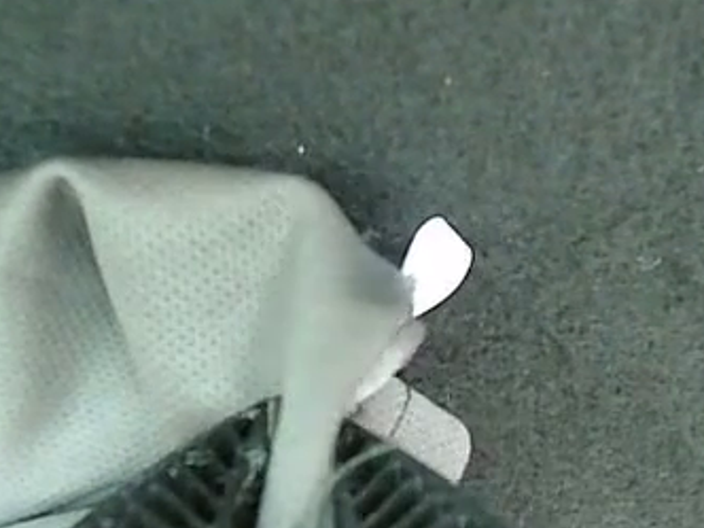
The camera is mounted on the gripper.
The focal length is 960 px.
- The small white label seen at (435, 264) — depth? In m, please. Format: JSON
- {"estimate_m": 0.152}
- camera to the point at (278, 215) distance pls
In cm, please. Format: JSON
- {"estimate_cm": 14.2}
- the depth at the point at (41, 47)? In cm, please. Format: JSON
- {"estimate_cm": 13.8}
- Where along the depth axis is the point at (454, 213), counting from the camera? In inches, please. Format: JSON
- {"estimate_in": 6.0}
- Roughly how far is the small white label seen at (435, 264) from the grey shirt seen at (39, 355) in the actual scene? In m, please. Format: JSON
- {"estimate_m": 0.063}
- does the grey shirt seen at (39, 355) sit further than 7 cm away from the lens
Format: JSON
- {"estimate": true}
